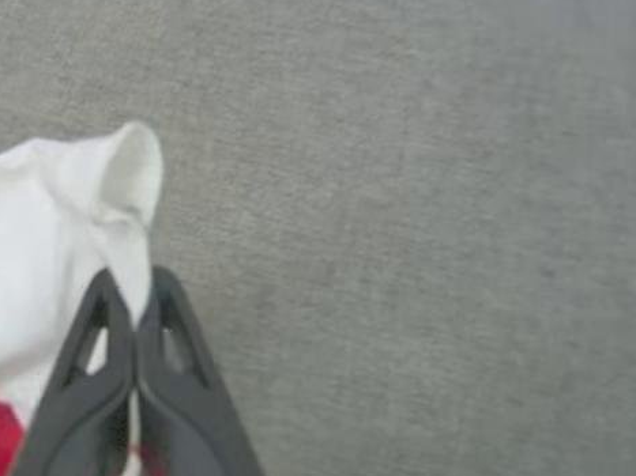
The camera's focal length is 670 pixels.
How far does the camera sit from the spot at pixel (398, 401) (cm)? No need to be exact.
20 centimetres

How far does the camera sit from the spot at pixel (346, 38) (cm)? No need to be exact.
24 centimetres

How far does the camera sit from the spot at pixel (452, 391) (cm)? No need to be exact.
20 centimetres

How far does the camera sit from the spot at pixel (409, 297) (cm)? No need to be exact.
21 centimetres

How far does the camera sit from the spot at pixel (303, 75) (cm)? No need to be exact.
24 centimetres

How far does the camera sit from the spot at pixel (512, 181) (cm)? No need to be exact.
23 centimetres

